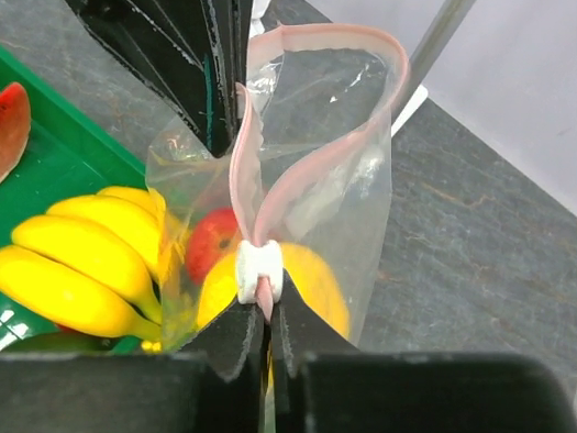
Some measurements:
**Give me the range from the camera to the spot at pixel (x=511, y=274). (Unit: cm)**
57.4 cm, roughly.

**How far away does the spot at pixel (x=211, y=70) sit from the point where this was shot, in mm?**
It's 168 mm away.

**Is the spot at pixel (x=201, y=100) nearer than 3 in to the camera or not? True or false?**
False.

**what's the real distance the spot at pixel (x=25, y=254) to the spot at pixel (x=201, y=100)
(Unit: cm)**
I get 22.4 cm.

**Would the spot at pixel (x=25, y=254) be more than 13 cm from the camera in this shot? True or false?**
True.

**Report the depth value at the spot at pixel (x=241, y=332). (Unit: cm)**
9.1 cm.

